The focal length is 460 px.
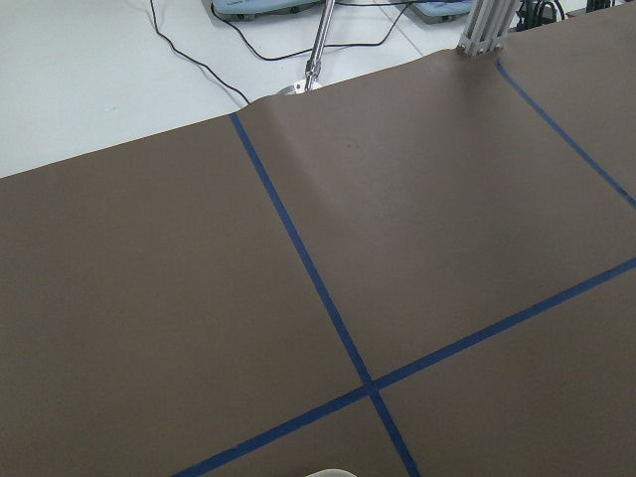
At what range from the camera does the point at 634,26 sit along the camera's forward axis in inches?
30.05

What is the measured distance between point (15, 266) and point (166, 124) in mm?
351

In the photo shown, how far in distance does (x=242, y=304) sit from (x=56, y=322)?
0.18 meters

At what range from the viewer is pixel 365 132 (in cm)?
61.2

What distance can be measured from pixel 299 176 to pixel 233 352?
230mm

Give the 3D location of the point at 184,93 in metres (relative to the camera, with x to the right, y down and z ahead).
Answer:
(-0.231, -0.254, 0.797)

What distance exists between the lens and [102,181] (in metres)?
0.56

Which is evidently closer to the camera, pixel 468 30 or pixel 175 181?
pixel 175 181

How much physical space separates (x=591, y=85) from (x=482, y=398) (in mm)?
513

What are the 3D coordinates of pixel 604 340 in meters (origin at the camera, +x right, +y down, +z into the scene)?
(0.290, 0.101, 0.467)

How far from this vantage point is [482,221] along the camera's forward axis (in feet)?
1.78

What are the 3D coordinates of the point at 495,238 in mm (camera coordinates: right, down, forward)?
(202, -4, 529)

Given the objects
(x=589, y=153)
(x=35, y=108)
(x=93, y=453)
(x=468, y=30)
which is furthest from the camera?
(x=35, y=108)

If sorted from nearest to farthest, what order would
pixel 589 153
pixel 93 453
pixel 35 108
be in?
pixel 93 453
pixel 589 153
pixel 35 108

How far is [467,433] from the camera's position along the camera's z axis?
416 millimetres

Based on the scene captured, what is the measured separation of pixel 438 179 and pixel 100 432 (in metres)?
0.45

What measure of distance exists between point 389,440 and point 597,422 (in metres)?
0.20

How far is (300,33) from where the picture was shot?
35.30 inches

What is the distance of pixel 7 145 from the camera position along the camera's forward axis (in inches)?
28.22

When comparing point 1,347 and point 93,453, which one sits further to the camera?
point 1,347

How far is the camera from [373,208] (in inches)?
21.50

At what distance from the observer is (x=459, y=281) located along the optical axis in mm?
498

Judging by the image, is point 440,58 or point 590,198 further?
point 440,58
